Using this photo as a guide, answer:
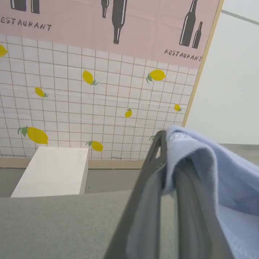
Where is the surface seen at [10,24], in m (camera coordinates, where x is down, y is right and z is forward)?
(-0.349, -0.394, 0.626)

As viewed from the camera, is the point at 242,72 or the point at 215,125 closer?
the point at 242,72

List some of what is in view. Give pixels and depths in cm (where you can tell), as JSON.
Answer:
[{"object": "garment", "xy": [255, 201]}, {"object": "white box", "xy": [52, 172], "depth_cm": 77.8}, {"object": "lemon-tiled wall", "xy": [57, 100], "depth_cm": 78.5}]

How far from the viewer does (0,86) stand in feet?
2.41

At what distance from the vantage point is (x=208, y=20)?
0.65 metres

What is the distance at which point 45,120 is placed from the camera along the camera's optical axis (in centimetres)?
82.8

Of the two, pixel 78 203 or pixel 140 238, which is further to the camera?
pixel 78 203

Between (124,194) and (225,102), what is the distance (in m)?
0.93

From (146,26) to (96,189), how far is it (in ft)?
2.52

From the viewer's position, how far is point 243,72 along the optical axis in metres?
0.95

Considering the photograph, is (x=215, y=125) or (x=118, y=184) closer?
(x=118, y=184)

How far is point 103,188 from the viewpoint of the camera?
920 mm

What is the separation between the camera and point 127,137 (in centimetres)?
91.8

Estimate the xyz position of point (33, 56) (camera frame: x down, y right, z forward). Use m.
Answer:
(-0.267, -0.344, 0.685)

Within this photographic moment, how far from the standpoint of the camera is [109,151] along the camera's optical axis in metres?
0.95

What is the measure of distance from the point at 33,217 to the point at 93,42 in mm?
578

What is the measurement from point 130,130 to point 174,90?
0.30 metres

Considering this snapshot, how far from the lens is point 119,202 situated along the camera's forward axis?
0.43m
